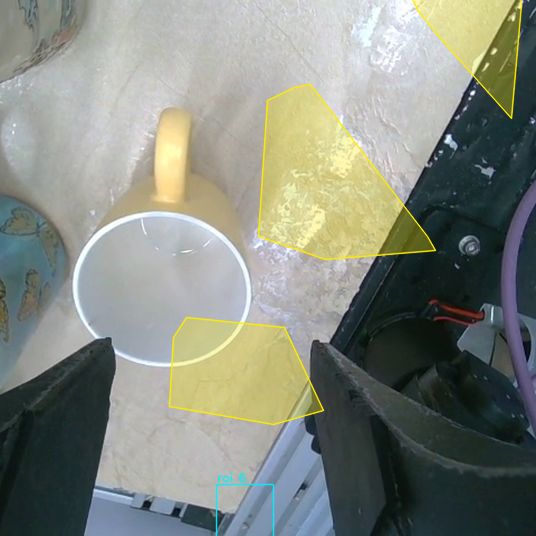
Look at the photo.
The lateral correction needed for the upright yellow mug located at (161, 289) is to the left.
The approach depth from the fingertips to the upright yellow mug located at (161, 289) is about 10.5 cm.
